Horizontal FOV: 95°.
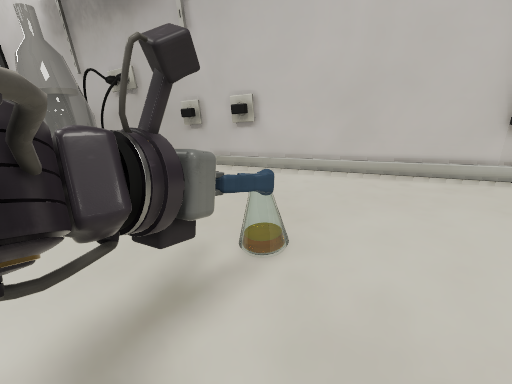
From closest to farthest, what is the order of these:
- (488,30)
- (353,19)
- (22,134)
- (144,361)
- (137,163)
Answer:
(22,134), (137,163), (144,361), (488,30), (353,19)

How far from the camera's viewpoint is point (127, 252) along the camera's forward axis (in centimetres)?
34.4

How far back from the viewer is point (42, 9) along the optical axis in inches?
43.14

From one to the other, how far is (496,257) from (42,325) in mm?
499

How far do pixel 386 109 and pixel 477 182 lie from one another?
0.835ft

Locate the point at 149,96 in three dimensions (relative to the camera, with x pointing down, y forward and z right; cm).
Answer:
(-5.8, 14.3, -6.5)

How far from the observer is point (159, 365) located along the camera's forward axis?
185 millimetres

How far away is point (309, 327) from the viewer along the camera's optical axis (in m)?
0.207

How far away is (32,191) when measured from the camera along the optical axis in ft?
0.279

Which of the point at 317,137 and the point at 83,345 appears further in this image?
the point at 317,137

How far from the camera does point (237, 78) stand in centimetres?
73.9

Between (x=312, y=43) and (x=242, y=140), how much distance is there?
344 mm

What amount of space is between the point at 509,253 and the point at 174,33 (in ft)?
1.365

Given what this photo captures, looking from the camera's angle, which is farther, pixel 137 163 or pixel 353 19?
pixel 353 19

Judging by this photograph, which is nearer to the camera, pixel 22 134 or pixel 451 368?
pixel 22 134

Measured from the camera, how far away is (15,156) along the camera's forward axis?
3.07 inches

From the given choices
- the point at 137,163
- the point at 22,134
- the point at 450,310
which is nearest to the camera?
the point at 22,134

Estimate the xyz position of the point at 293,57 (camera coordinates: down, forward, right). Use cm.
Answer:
(-36.7, 64.1, 10.2)

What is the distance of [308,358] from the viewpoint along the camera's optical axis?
182mm

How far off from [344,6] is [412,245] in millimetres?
561

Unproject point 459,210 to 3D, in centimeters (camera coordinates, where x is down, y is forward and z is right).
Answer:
(3.1, 39.8, 34.5)

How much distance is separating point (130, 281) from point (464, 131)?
70.2 cm

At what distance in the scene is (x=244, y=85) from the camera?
736 mm
